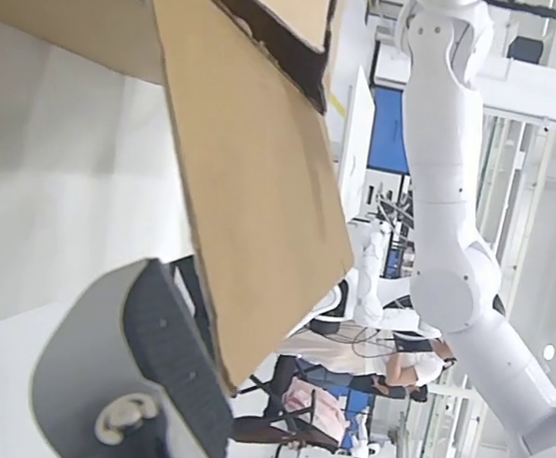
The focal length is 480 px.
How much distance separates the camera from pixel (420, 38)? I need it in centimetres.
50.6 centimetres
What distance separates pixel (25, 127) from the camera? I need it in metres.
0.351 metres
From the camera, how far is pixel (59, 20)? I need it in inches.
10.7 inches
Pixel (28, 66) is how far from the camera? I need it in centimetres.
34.4 centimetres
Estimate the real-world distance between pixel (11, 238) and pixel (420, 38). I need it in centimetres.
41.2 centimetres
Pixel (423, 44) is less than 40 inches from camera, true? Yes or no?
Yes
